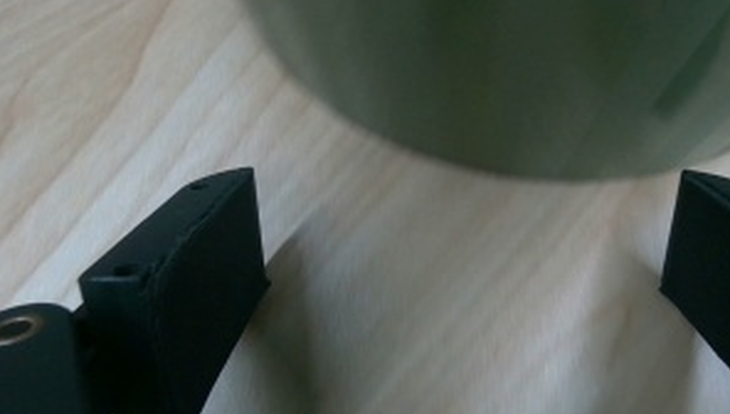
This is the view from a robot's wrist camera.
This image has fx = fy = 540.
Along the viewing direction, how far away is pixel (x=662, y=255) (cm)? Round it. Estimated at 10 cm.
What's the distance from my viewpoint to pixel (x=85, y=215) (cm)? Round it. It's roughly 11 cm from the lens.
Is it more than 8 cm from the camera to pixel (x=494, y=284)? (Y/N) Y
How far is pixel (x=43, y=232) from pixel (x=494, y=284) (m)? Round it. Roughly 0.09 m in a straight line.
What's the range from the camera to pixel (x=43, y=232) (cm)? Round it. Approximately 11 cm.
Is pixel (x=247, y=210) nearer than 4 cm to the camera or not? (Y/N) N
